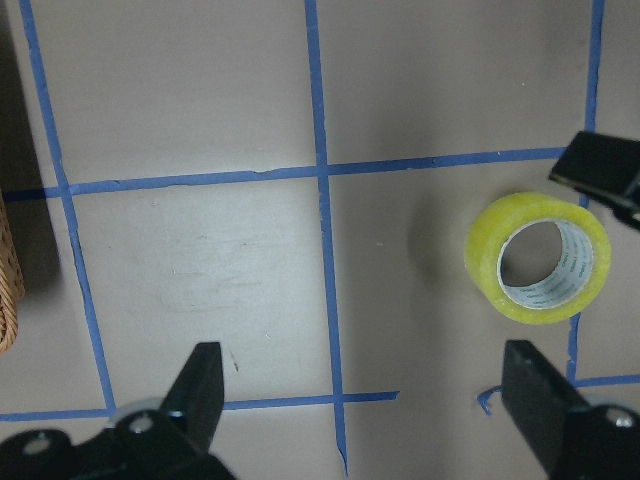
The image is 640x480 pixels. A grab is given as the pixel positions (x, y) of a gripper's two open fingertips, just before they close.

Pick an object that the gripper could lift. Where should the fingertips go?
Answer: [[481, 303], [506, 273]]

